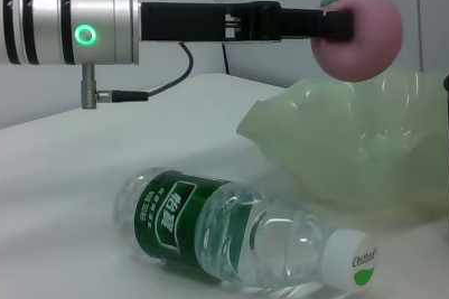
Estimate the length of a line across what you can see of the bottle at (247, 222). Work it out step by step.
True span: about 5.5 cm
Edge pixels: (234, 282), (255, 188)
Apparent span = sqrt((255 - 234)^2 + (282 - 188)^2) = 96 px
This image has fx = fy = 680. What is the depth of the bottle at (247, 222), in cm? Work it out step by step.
Distance = focal length * true span / apparent span = 680 * 5.5 / 96 = 39.0 cm
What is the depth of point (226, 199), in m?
0.391
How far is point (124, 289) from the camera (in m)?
0.424
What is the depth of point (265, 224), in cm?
37.4
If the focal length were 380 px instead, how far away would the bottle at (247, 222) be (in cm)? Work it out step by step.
Distance = focal length * true span / apparent span = 380 * 5.5 / 96 = 21.8 cm
